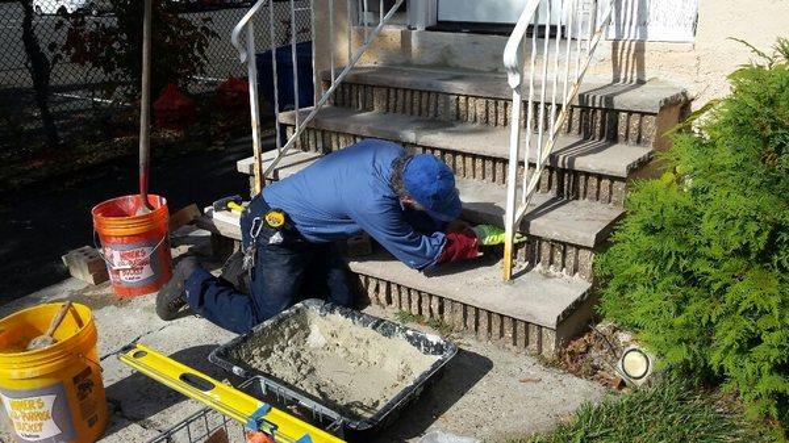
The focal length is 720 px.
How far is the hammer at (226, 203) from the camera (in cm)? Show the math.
Edges: (212, 203), (243, 204)
Real span across the line of sight ≈ 20.0 cm
Span in pixels = √((243 - 212)² + (204 - 203)²) = 31 px
Depth = focal length × real span / span in pixels = 720 × 20.0 / 31 = 464.5 cm
